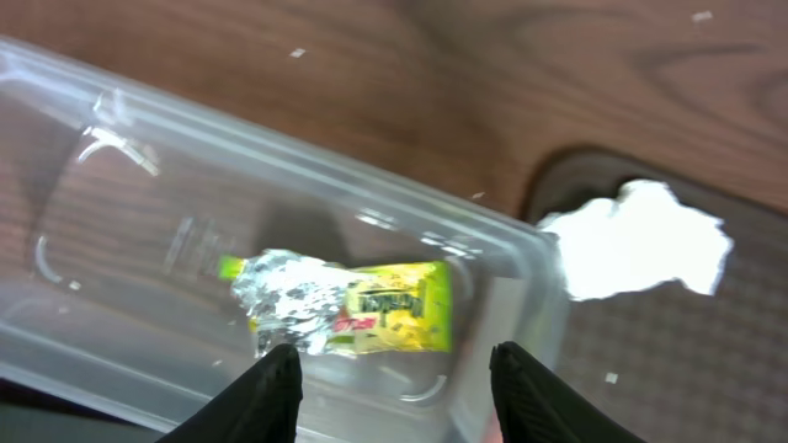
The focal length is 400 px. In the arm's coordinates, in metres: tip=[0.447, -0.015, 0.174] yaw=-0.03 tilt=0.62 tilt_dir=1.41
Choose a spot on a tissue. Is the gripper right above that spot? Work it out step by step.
Tissue: pixel (638, 240)
Where the gripper would land: (371, 314)
Offset right in the image: about 0.176 m
Offset up in the image: about 0.049 m
Image right, in the arm's axes = (cos(yaw), sin(yaw)) = (cos(-0.03), sin(-0.03)) = (1.000, -0.030)
Image up, in the arm's axes = (-sin(yaw), cos(yaw)) = (0.030, 1.000)
Move = offset right * image right + offset up * image up = 0.176 * (1.000, -0.030) + 0.049 * (0.030, 1.000) = (0.177, 0.044) m
New position = tip + move = (0.447, -0.015) + (0.177, 0.044) = (0.624, 0.029) m
Distance to move = sqrt(0.177^2 + 0.044^2) = 0.182 m
Lined up (within 0.02 m)? 0.182 >= 0.02, so no
